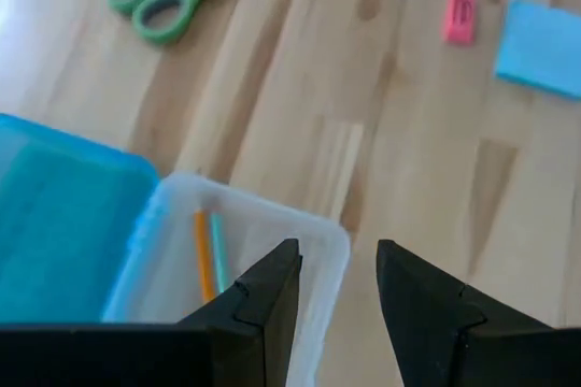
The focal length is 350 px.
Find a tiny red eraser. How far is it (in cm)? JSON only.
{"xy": [458, 19], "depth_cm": 30.6}
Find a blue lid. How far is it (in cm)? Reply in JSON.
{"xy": [59, 189], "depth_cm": 26.7}
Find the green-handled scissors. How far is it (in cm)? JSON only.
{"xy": [165, 36], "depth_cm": 28.9}
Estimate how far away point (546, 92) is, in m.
0.300
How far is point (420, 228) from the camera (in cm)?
27.9
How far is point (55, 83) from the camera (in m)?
0.284
